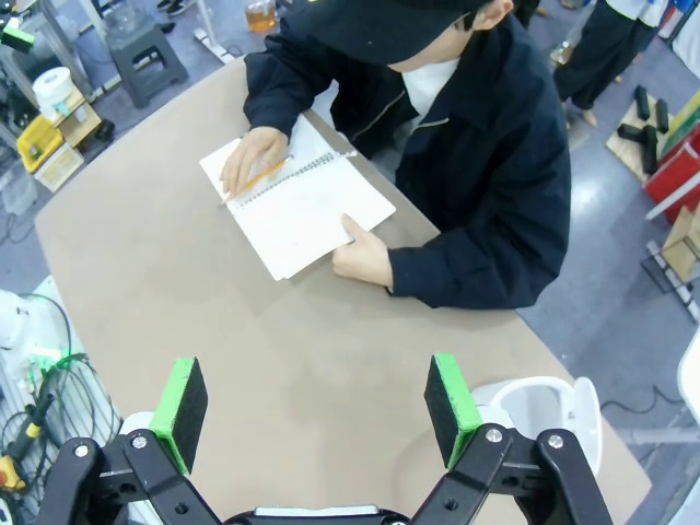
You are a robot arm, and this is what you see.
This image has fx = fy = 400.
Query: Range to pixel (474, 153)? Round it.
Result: 53 cm
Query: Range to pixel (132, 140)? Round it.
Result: 76 cm
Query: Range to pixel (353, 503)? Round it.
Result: 50 cm
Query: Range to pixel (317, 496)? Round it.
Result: 51 cm
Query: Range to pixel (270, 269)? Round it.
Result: 64 cm
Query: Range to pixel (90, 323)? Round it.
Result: 62 cm
